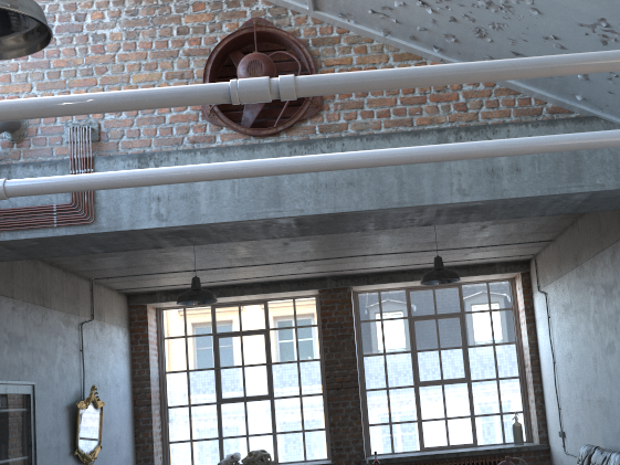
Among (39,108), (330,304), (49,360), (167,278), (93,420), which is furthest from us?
(330,304)

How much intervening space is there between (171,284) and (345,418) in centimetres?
361

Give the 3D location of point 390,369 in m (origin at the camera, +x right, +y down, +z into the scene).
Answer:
(1.42, 2.40, 17.15)

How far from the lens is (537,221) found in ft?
41.1

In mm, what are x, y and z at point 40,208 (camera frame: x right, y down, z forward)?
(-2287, -208, 8516)

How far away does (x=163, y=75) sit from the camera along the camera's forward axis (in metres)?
8.79

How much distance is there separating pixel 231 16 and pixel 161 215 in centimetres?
192

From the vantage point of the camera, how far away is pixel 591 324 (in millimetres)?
12135

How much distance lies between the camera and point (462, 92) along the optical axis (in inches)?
338

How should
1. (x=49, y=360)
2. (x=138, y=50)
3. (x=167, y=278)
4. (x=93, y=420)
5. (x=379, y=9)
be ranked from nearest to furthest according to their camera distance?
(x=379, y=9), (x=138, y=50), (x=49, y=360), (x=93, y=420), (x=167, y=278)

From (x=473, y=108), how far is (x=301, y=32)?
1.68 m

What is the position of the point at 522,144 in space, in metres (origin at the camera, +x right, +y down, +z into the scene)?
(1.12, -0.47, 5.12)

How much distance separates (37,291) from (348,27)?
5749 mm

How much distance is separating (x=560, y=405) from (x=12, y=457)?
27.6ft

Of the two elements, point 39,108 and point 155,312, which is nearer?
point 39,108

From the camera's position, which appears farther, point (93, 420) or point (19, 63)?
point (93, 420)

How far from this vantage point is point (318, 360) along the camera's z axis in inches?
679

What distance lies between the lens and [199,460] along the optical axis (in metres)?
17.1

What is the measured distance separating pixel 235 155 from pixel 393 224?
5.53 ft

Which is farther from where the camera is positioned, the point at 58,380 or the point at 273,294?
the point at 273,294

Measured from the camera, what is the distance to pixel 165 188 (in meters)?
8.50

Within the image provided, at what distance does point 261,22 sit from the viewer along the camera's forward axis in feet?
28.7

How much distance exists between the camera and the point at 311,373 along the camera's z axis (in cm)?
1723
